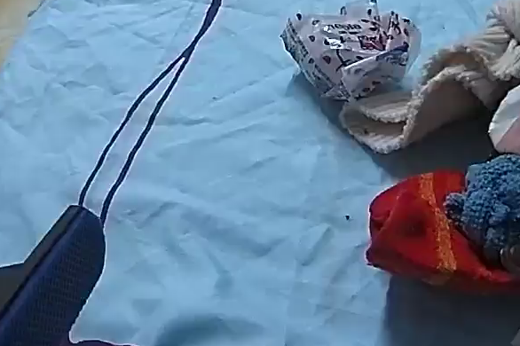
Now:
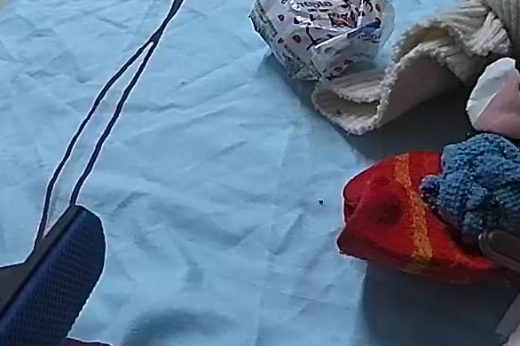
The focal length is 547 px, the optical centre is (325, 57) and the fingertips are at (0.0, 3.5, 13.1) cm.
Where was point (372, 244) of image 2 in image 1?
[400, 256]
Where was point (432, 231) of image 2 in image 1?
[456, 246]
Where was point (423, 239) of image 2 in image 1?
[448, 253]
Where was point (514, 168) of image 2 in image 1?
out of view
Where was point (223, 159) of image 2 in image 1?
[253, 173]
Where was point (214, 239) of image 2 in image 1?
[243, 249]
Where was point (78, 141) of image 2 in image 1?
[111, 151]
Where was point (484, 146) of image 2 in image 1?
[506, 166]
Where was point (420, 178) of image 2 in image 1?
[444, 195]
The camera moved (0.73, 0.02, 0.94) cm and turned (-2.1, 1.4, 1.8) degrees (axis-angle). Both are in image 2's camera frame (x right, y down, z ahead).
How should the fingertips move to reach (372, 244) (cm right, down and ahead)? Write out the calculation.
In image 1: (400, 256)
Lens distortion: too large to triangulate
Estimated depth ≈ 15.2 cm
Right of the camera ≈ 1.4 cm
Down from the camera ≈ 5.4 cm
Offset = (right, down, depth) − fingertips = (1.4, 5.4, 15.2) − (0.0, 3.5, 13.1) = (1.4, 1.9, 2.1) cm
Would closing now pinch that exact spot? no
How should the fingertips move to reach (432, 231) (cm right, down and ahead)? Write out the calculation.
In image 1: (456, 246)
Lens distortion: too large to triangulate
Estimated depth ≈ 16.0 cm
Right of the camera ≈ 3.3 cm
Down from the camera ≈ 5.4 cm
Offset = (right, down, depth) − fingertips = (3.3, 5.4, 16.0) − (0.0, 3.5, 13.1) = (3.3, 1.9, 2.9) cm
Would closing now pinch that exact spot? no
